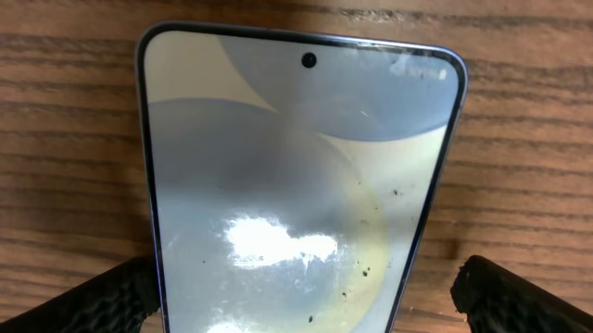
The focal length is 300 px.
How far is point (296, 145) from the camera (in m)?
0.080
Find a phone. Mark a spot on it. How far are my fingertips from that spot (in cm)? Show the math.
Where the fingertips would meet: pixel (294, 273), depth ≈ 9.5 cm
Phone: pixel (299, 120), depth ≈ 7.8 cm
Forward = object depth − fingertip depth = 7.8 − 9.5 = -1.7 cm
Right of the fingertips ≈ 0.2 cm
Down from the fingertips ≈ -4.6 cm
Distance = √(forward² + right² + down²) = √((-1.7)² + 0.2² + (-4.6)²) = 4.9 cm
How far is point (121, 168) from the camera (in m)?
0.082
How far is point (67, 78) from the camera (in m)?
0.072
